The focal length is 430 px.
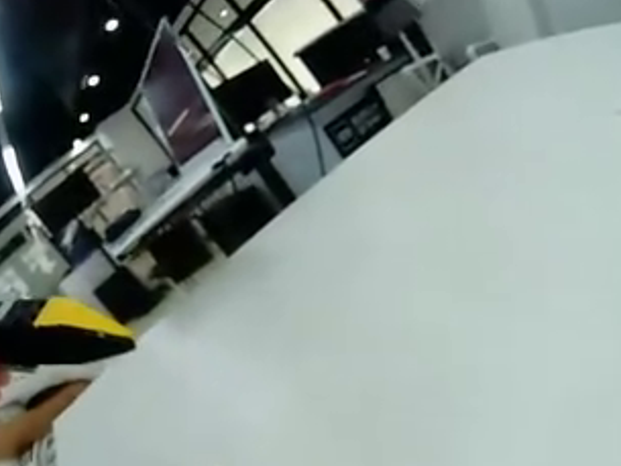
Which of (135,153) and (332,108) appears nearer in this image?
(332,108)

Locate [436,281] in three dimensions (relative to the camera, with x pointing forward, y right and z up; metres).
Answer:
(0.268, 0.081, -0.028)

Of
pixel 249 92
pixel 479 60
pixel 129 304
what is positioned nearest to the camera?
pixel 479 60

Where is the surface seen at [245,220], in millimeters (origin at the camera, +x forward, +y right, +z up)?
(2301, -346, 67)

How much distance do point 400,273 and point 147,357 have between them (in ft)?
0.945

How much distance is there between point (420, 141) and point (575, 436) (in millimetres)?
483

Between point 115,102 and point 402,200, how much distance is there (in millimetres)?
4623

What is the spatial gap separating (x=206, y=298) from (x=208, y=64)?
4154 millimetres

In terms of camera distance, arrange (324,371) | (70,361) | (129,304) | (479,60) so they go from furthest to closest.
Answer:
(129,304) > (479,60) > (324,371) > (70,361)

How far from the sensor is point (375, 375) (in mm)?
222

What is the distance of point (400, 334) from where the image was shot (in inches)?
9.53

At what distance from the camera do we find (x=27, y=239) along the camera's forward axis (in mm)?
3576

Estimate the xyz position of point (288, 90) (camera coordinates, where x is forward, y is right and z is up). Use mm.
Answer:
(2546, -106, 878)

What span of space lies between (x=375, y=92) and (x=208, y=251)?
5.303ft

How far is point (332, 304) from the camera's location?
1.034 feet

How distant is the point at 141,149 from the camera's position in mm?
4127

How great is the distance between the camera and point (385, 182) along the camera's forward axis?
1.625 feet

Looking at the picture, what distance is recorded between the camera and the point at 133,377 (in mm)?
398

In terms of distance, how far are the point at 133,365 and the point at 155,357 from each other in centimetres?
3.7

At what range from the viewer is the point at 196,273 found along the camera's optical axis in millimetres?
3001

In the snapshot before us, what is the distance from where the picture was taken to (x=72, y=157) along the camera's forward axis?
3922mm

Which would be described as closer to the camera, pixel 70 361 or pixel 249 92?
pixel 70 361

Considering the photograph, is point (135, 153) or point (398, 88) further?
point (135, 153)
